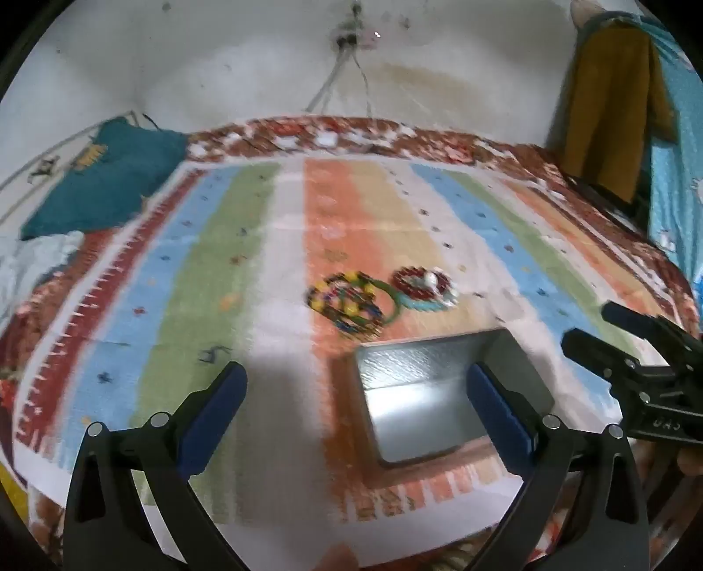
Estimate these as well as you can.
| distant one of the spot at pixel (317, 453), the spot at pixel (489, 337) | the spot at pixel (489, 337) |
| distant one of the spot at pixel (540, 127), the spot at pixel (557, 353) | the spot at pixel (540, 127) |
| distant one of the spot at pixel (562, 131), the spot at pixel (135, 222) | the spot at pixel (562, 131) |
